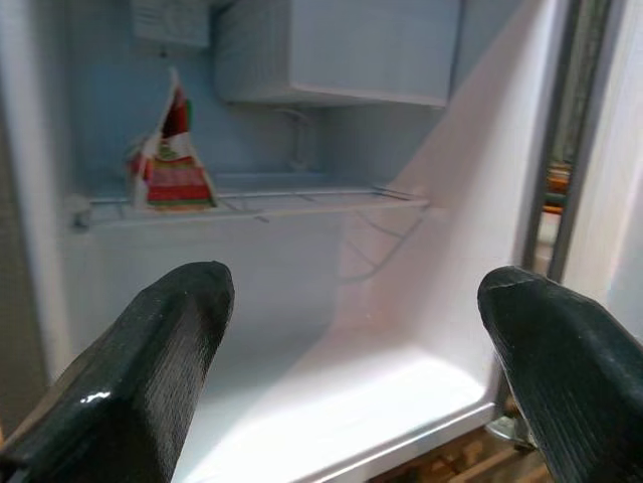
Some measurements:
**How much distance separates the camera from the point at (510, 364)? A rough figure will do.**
approx. 9 centimeters

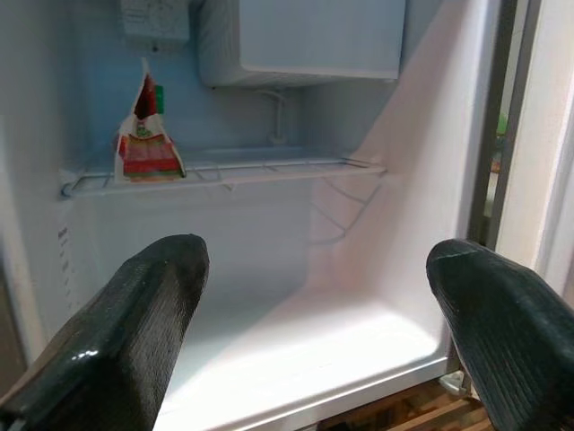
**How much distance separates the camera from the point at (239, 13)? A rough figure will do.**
approx. 31 centimeters

